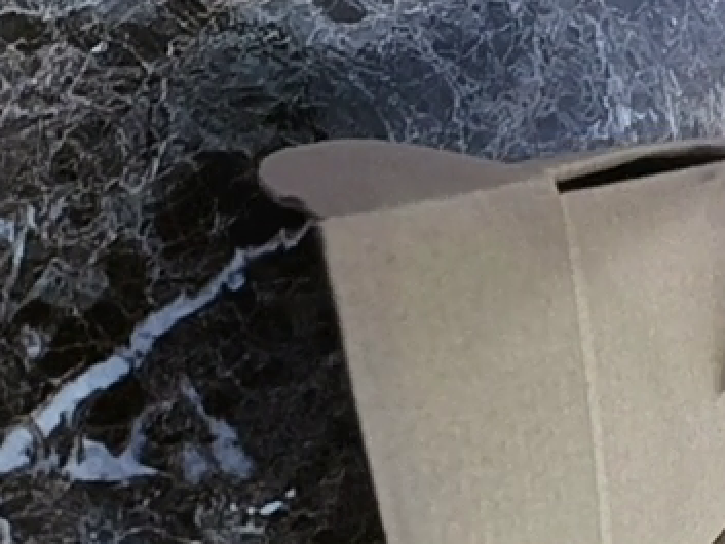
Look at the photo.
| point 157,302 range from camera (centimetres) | 15.0 |
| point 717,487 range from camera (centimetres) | 16.1 |
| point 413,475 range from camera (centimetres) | 8.7 |
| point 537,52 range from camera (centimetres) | 22.8 |
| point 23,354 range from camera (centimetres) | 13.2 |
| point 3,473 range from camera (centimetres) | 12.7 |
